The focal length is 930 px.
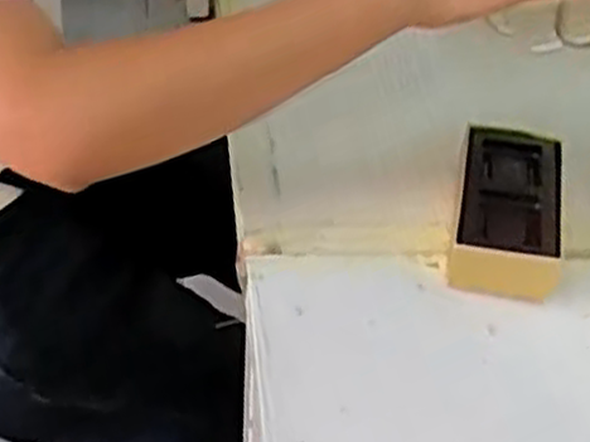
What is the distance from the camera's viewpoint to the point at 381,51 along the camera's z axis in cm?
66.2

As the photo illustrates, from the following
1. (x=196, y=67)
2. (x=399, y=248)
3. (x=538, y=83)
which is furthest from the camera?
(x=538, y=83)

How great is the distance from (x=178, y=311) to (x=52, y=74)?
33.2 cm

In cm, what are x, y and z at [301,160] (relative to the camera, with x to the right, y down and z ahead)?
(0.4, -3.8, 59.0)

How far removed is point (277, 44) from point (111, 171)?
0.377 ft

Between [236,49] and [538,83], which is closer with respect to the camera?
[236,49]

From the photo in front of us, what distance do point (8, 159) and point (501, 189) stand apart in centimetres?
27.6

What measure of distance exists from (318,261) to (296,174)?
84mm

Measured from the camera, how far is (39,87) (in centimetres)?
48.9

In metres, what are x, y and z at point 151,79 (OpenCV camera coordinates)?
(-0.074, -0.073, 0.477)

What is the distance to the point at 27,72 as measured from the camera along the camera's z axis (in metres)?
0.49

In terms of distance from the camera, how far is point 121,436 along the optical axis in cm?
80.4

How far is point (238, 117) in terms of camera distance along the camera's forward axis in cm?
51.3

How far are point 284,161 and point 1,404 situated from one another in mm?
345

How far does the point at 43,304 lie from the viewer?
74.2 cm

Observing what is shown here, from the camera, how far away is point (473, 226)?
521 mm

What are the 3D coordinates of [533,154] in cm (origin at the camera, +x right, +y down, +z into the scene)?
(14.1, -3.9, 56.9)

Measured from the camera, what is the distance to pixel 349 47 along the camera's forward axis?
1.702ft

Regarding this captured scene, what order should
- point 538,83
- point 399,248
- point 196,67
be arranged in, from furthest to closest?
1. point 538,83
2. point 399,248
3. point 196,67

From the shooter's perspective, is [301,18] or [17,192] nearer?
[301,18]

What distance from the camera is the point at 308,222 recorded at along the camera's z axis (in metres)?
0.54

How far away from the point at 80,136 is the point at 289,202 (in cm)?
13.5

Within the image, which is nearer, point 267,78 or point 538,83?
point 267,78
